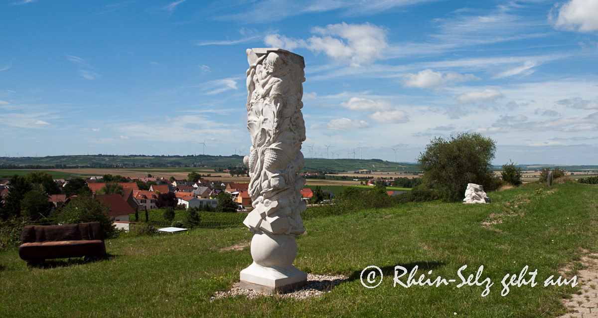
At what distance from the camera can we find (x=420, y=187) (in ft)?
110

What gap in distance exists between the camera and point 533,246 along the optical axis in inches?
383

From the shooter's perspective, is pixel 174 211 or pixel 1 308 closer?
pixel 1 308

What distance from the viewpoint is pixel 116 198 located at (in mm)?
39125

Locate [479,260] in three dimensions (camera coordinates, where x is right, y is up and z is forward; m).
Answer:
(3.86, -2.18, 8.47)

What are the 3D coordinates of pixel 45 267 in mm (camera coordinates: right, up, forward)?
(-6843, -2921, 10664)

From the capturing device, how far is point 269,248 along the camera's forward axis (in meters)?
6.99

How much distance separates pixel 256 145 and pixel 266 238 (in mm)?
1684

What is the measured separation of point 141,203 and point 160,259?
6609 centimetres

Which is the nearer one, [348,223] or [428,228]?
[428,228]

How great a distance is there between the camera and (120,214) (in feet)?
121

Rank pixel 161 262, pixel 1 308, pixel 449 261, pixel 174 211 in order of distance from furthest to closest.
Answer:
pixel 174 211 > pixel 161 262 > pixel 449 261 > pixel 1 308

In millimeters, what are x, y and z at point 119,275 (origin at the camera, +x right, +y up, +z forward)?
(-4193, -2716, 9234)

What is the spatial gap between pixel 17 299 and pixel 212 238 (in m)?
8.20

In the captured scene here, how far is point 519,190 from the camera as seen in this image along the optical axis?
27.2m

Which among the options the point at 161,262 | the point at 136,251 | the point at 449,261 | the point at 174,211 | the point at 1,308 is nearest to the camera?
the point at 1,308

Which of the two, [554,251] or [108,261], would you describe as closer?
[554,251]

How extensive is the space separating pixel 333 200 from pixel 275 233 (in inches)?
933

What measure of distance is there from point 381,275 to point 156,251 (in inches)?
317

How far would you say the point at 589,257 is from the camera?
8.70 metres

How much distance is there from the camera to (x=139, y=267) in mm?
10117

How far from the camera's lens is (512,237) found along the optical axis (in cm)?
1096

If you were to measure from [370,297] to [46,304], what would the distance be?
557cm
